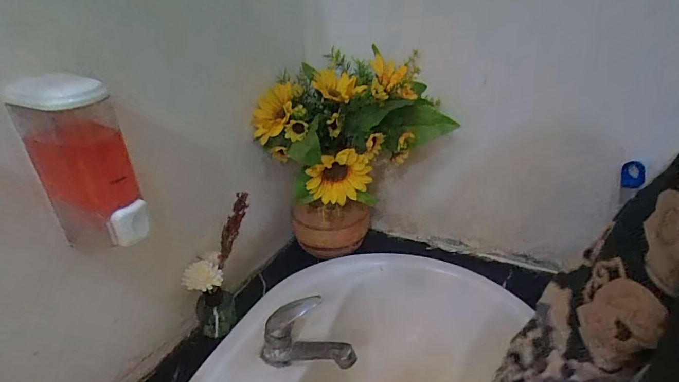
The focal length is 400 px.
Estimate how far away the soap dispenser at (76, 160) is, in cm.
33.1
